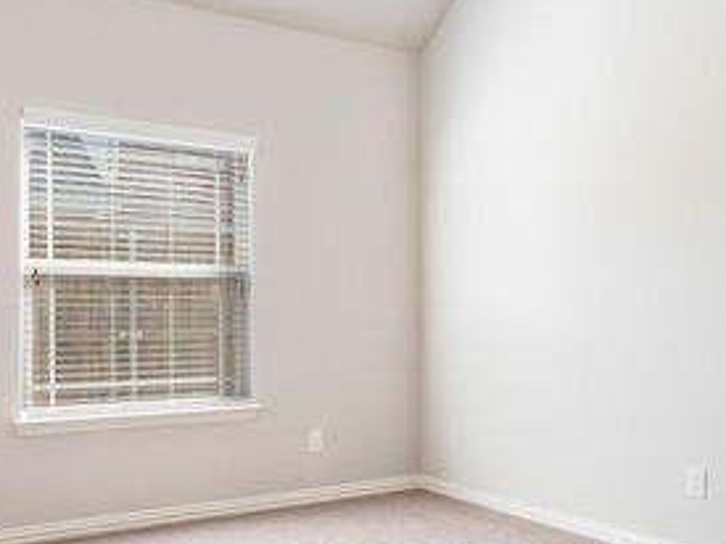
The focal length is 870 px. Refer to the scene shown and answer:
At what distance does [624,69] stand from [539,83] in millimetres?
532

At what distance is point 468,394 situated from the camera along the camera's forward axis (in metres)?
4.64

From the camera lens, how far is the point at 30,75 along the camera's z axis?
155 inches

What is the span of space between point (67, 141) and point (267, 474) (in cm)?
191

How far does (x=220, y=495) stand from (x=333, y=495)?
2.15 ft

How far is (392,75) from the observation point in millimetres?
5024

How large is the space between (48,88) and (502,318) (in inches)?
95.2

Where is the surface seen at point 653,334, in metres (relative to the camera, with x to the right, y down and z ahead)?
(1.22, 0.27, 3.60)

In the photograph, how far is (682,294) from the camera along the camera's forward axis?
3.49m

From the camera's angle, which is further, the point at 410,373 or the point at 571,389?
the point at 410,373

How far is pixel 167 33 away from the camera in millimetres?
4297

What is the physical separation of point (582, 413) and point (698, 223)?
1032mm

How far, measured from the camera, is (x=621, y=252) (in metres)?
3.77

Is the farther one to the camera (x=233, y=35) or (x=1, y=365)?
(x=233, y=35)

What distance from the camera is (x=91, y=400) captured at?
4076mm

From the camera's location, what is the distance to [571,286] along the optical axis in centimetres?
403

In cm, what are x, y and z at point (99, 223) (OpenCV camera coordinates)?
(-124, -22, 415)

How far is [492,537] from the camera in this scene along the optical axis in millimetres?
3875

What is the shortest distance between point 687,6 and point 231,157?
7.47ft

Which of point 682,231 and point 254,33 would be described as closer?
point 682,231

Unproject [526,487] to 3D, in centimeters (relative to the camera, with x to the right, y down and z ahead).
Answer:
(82, 107, 423)
